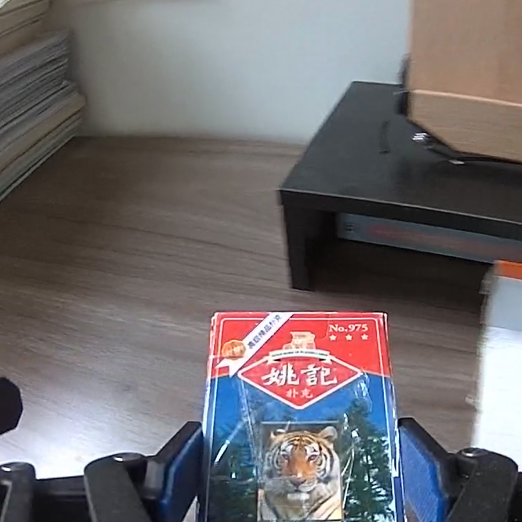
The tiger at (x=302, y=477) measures 0.020 metres across.
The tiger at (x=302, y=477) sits 0.124 metres from the camera.
